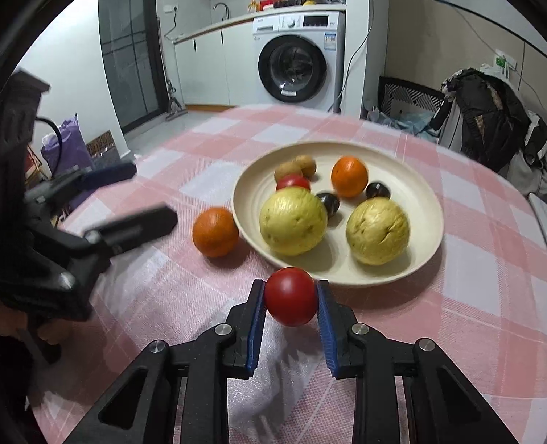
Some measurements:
[request] How far back from the lens is pixel (245, 248)?
[reply] 0.187 m.
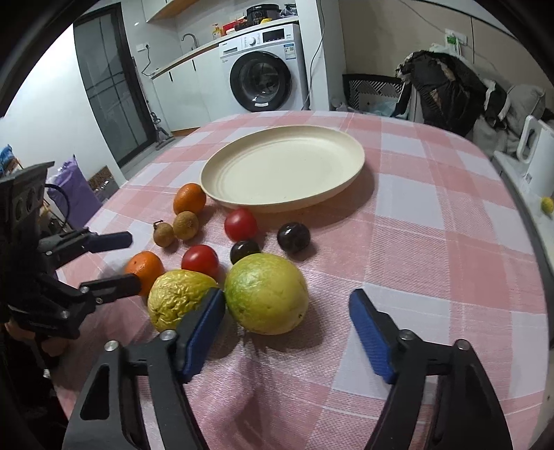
[request] How far back from the lens is pixel (266, 208)?
[reply] 0.176 m.
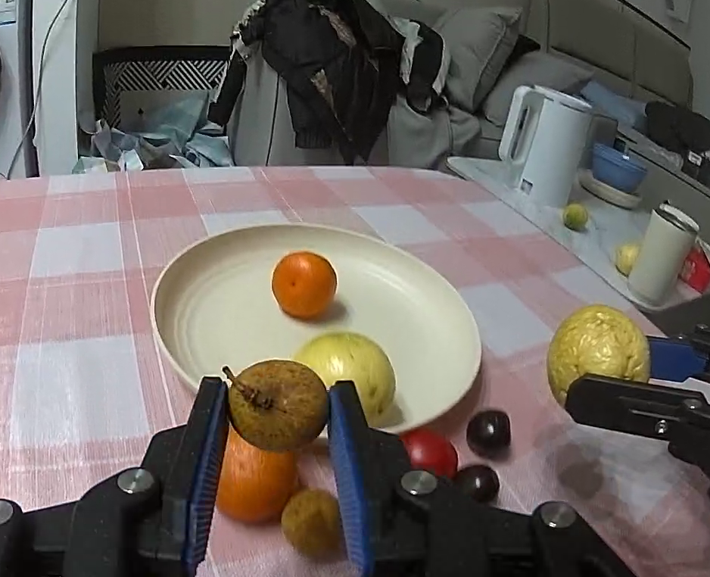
[request] How far back from the lens is pixel (251, 305)?
[reply] 0.299 m.
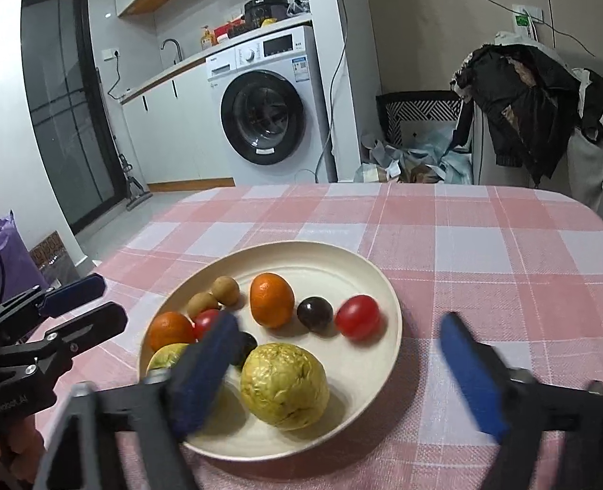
[request] How far back from the lens is pixel (314, 234)?
[reply] 0.334 m.
